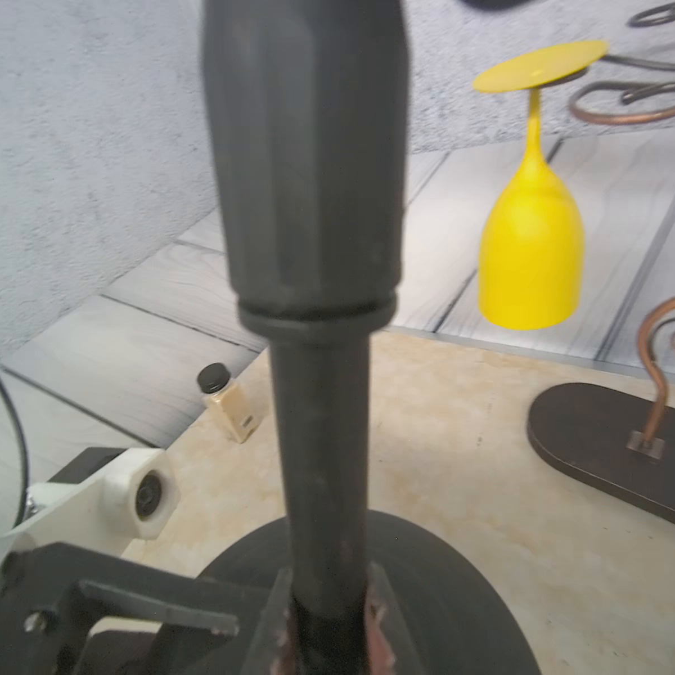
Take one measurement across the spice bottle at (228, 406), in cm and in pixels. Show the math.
Real size ≈ 10.9 cm
Edges: (205, 367), (247, 437)
Size in pixels = √((247 - 205)² + (437 - 367)²) = 82 px
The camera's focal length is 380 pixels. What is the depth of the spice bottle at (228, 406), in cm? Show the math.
Distance = focal length · real size / size in pixels = 380 · 10.9 / 82 = 50.5 cm
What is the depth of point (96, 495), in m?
0.158
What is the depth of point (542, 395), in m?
0.452
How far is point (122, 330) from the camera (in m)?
0.499
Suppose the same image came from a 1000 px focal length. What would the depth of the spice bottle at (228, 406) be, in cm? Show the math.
Distance = focal length · real size / size in pixels = 1000 · 10.9 / 82 = 132.9 cm
